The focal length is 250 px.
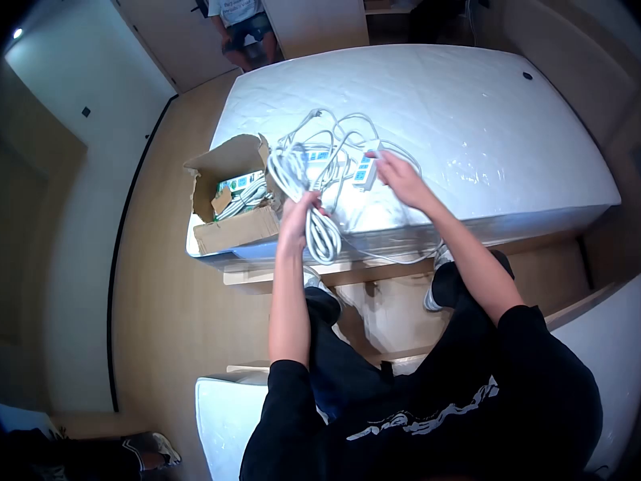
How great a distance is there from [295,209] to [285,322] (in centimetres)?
19.1

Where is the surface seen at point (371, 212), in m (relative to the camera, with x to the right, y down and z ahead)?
(0.147, -0.080, 0.700)

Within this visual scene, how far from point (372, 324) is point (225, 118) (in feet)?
3.80

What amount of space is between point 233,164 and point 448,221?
72.6 centimetres

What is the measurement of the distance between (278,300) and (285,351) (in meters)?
0.09

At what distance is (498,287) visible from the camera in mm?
304

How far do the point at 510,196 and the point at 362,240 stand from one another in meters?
0.52

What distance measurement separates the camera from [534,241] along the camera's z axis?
584 millimetres

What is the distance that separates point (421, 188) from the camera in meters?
0.36

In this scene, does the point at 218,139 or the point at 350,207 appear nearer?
the point at 350,207

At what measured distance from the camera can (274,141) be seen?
858 mm

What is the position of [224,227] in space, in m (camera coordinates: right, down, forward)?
(-0.271, -0.035, 0.657)

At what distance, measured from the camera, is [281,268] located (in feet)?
1.34

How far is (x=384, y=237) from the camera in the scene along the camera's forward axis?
717 millimetres

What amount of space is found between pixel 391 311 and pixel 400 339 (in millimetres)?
132

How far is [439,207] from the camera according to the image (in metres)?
0.36

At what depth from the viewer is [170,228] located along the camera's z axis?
1416 mm

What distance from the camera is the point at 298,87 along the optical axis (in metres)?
0.94

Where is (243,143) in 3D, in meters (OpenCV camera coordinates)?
(-0.281, -0.347, 0.807)
